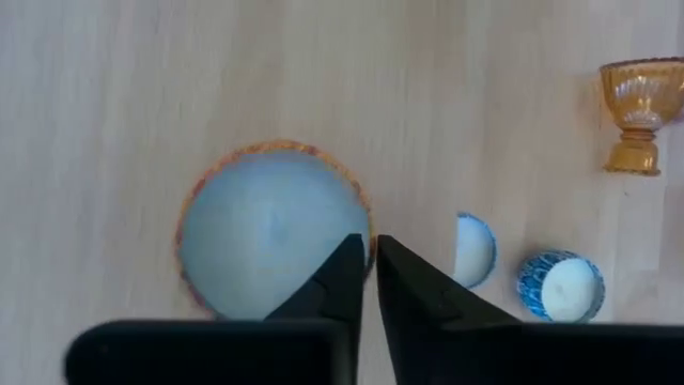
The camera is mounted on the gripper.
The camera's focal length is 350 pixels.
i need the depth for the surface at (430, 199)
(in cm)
14.5 centimetres
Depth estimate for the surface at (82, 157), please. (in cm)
12.7 centimetres
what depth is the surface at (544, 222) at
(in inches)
12.3 inches
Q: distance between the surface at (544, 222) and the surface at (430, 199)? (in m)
0.225 metres
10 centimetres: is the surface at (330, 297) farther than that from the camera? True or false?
false
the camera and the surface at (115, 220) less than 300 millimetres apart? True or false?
true
